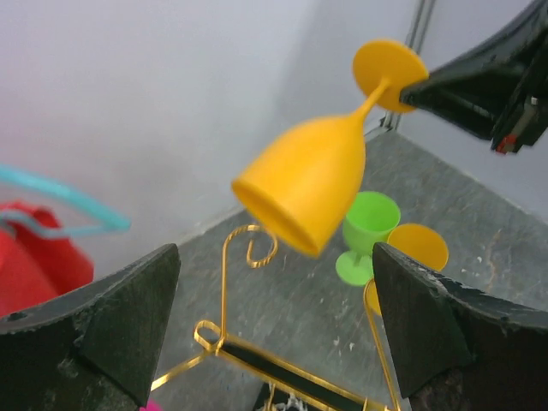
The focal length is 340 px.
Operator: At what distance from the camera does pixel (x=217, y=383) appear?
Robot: 50.7 cm
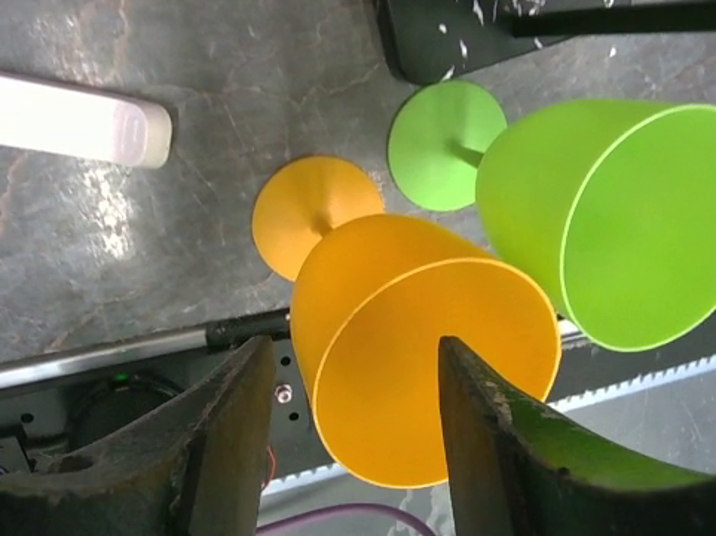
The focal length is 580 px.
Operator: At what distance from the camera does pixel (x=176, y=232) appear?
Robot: 30.7 cm
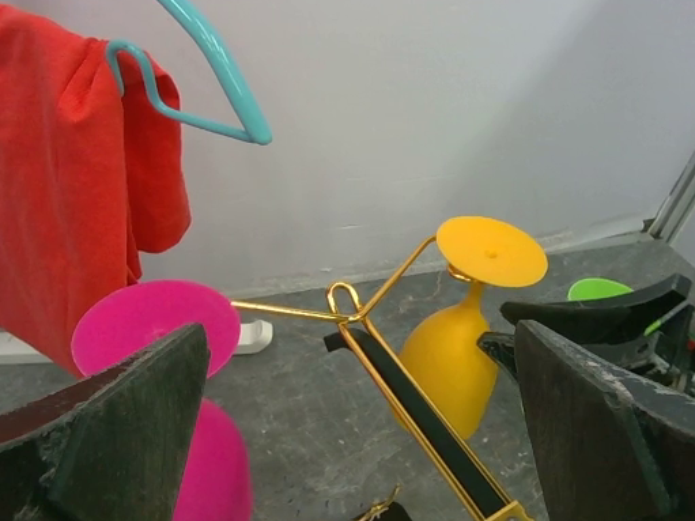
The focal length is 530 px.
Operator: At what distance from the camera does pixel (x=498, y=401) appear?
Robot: 59.2 cm
